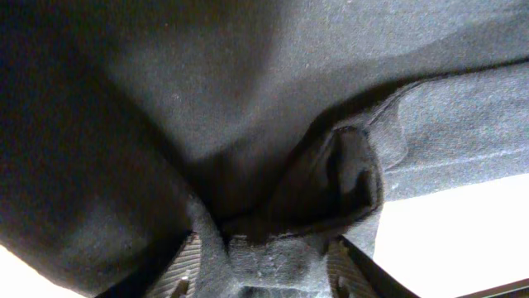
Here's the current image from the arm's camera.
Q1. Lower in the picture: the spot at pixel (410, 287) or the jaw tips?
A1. the spot at pixel (410, 287)

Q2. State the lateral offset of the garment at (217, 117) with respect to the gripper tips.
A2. left: 1.7 centimeters

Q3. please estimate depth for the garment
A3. 10.2 centimeters

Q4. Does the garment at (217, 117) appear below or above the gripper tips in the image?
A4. above

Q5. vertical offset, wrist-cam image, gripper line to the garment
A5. up: 3.8 centimeters

